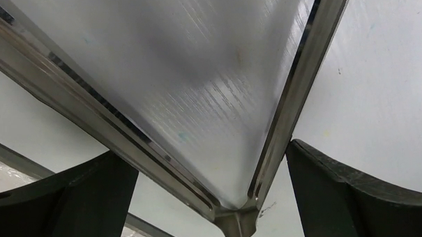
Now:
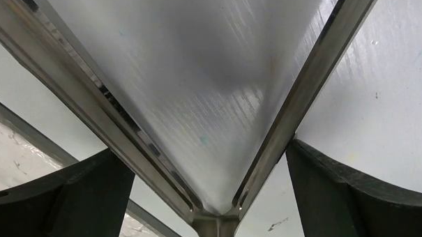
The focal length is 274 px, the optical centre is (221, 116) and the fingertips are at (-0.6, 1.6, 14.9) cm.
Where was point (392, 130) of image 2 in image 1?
[358, 103]
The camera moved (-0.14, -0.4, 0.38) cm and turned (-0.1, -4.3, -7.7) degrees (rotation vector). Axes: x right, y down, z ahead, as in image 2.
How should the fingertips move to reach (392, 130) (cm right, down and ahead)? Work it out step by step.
Match in image 1: (358, 103)
Lens distortion: small
Without the rotation = (358, 103) rotated by (0.1, 4.3, 7.7) degrees = (385, 123)
Disparity in x = 385 − 392 = -7 px, too small to triangulate
Estimated depth ≈ 14.0 cm
Right of the camera = (x − centre x) × depth / focal length = (392 − 221) × 14.0 / 274 = 8.7 cm
Down from the camera = (y − centre y) × depth / focal length = (130 − 116) × 14.0 / 274 = 0.7 cm
Offset = (right, down, depth) − fingertips = (8.7, 0.7, 14.0) − (-0.6, 1.6, 14.9) = (9.3, -0.9, -0.9) cm
Is that point where the fingertips would close? no
